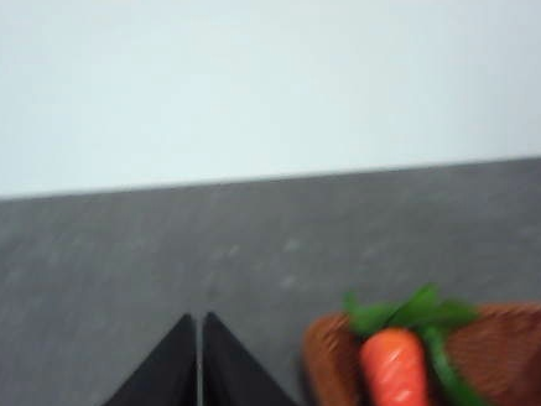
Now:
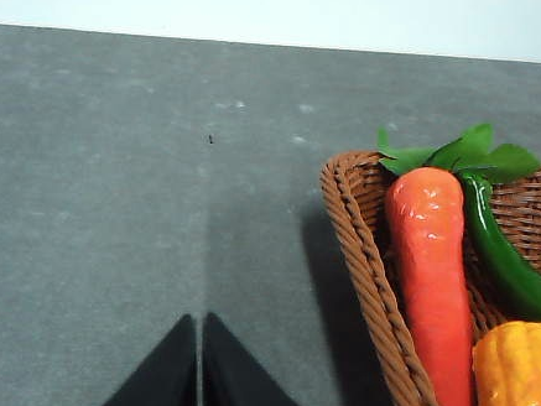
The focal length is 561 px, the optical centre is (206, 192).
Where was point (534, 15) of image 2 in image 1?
[481, 124]
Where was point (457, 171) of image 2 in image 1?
[415, 325]
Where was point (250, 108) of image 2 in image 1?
[242, 254]
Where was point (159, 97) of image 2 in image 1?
[162, 254]
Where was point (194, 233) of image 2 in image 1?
hidden
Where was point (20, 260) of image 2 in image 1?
out of view
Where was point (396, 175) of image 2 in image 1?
[365, 336]
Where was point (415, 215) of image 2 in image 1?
[381, 379]
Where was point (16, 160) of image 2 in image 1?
[49, 344]
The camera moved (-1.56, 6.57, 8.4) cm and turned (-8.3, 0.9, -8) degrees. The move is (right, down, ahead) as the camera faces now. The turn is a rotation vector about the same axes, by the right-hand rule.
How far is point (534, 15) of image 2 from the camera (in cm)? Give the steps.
Match in image 1: (481, 124)
Lens distortion: small
Corrected for the turn = (481, 124) rotated by (8.3, -0.9, 8) degrees = (489, 80)
Shift in y = 80 − 15 = 65 px
Pixels from centre = 80 − 192 = -112 px
Depth = (focal length × move down − pixels from centre × move ahead) ÷ shift = (561 × 6.57 − (-112) × 8.4) ÷ 65 = (3685.77 − (-940.8)) ÷ 65 = 4626.57 ÷ 65 = 71.2 cm
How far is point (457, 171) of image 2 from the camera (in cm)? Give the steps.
Match in image 1: (415, 325)
Lens distortion: small
Corrected for the turn = (415, 325) rotated by (8.3, -0.9, 8) degrees = (385, 267)
Shift in y = 267 − 171 = 96 px
Pixels from centre = 267 − 192 = 75 px
Depth = (focal length × move down − pixels from centre × move ahead) ÷ shift = (561 × 6.57 − 75 × 8.4) ÷ 96 = (3685.77 − 630) ÷ 96 = 3055.77 ÷ 96 = 31.8 cm
